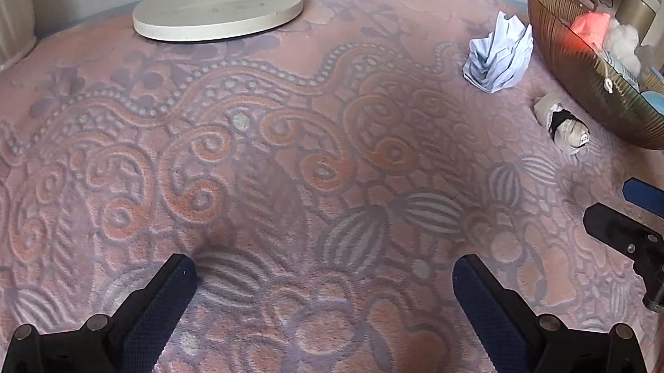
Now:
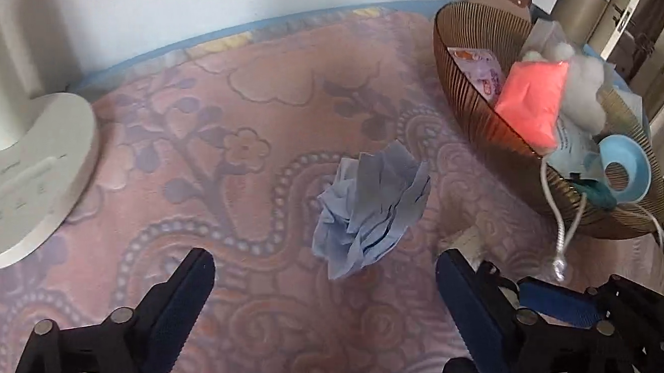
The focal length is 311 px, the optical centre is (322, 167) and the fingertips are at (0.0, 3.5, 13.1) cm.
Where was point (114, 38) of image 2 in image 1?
out of view
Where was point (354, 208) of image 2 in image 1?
[493, 44]
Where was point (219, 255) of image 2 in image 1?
[403, 64]
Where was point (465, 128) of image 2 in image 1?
[548, 52]
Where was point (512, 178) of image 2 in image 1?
[579, 84]
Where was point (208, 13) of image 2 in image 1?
out of view
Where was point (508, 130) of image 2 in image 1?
[575, 37]
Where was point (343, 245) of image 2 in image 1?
[483, 72]
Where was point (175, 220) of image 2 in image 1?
[371, 43]
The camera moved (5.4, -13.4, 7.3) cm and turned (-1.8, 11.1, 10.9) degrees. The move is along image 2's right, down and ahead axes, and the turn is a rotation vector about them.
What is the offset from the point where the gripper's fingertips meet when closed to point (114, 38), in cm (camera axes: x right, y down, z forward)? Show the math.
Match in image 1: out of view, so can't triangulate
Depth: about 22.4 cm
Right of the camera: about -19.4 cm
Down from the camera: about -12.1 cm
From the fingertips = (right, down, depth) - fingertips = (-19.4, -12.1, 22.4) - (0.0, 3.5, 13.1) = (-19.4, -15.6, 9.3) cm
If I closed now, would that point be between the fingertips? no
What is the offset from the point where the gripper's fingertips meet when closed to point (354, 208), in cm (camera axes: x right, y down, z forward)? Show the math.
Match in image 1: (493, 44)
Lens distortion: too large to triangulate
Depth: about 13.3 cm
Right of the camera = (x - centre x) * depth / focal length = (354 - 322) * 13.3 / 311 = 1.4 cm
Down from the camera = (y - centre y) * depth / focal length = (208 - 167) * 13.3 / 311 = 1.8 cm
From the fingertips = (right, down, depth) - fingertips = (1.4, 1.8, 13.3) - (0.0, 3.5, 13.1) = (1.4, -1.7, 0.2) cm
If I closed now, would that point be between the fingertips? maybe
